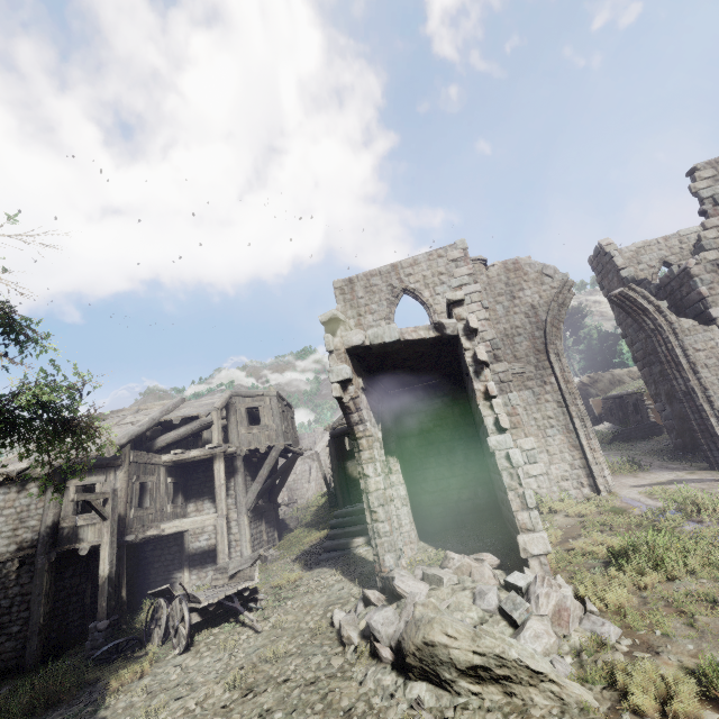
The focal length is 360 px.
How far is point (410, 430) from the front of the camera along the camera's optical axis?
44.8 feet

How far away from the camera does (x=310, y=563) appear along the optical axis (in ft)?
44.3

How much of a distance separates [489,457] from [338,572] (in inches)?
223

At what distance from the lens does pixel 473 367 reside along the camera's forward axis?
29.3 feet

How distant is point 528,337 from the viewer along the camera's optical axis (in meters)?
13.8

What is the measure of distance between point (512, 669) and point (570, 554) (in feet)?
14.7

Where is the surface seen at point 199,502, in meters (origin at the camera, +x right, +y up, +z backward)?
(-7.47, -6.69, -16.78)

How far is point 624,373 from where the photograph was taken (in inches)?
1640

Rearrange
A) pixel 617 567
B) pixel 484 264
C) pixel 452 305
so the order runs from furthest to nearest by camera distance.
pixel 484 264, pixel 452 305, pixel 617 567

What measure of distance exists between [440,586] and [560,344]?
1059 cm

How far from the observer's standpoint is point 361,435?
29.3 feet

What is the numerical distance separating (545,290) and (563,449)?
6.11 meters

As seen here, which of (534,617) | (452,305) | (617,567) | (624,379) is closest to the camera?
(534,617)

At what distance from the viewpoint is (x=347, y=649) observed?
20.7ft

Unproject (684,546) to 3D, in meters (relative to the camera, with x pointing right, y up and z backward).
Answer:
(6.23, -3.58, -6.89)

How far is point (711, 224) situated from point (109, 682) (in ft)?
74.4

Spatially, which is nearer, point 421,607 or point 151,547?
point 421,607

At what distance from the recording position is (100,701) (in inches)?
273

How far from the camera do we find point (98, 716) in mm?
6496

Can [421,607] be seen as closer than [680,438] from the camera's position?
Yes

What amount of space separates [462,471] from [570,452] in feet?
12.2

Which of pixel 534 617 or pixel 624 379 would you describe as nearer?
pixel 534 617

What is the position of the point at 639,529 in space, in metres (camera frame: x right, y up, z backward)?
(6.67, -4.05, -8.55)
